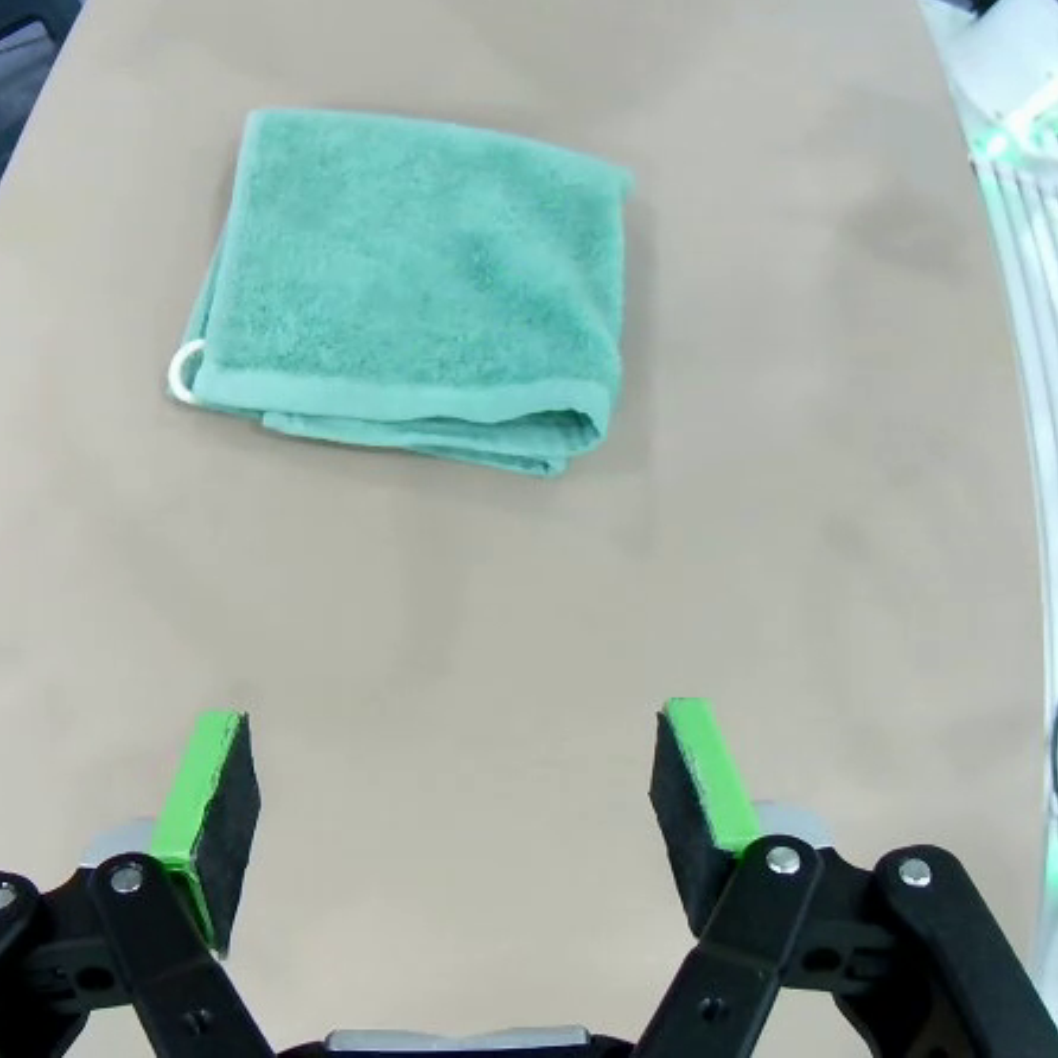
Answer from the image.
- From this photo, how wide is the towel? Measure in cm. Number only.
= 19.7
- Tell me the distance from the viewpoint to the towel. Measure in cm. Number only.
= 39.7
